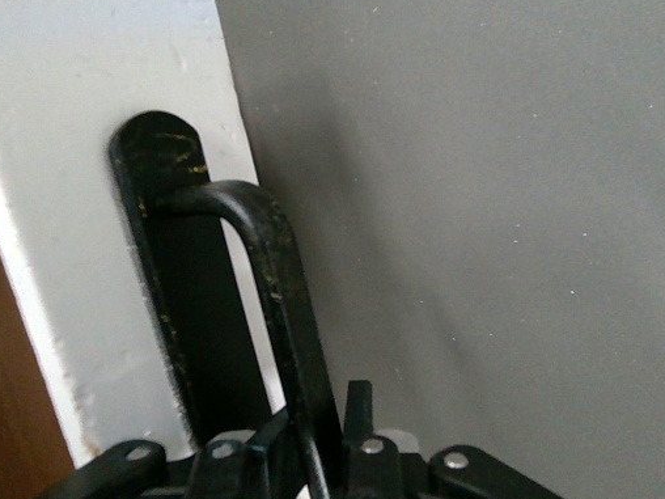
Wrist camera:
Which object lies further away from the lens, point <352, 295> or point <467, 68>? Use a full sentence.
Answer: From the camera's viewpoint, the farther of point <352, 295> and point <467, 68> is point <352, 295>.
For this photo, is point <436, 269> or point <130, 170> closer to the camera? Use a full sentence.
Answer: Between point <436, 269> and point <130, 170>, the one closer to the camera is point <130, 170>.
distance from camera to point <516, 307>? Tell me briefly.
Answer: In camera coordinates, point <516, 307> has a depth of 27.4 cm.
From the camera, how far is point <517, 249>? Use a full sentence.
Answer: From the look of it, point <517, 249> is 26.5 cm from the camera.
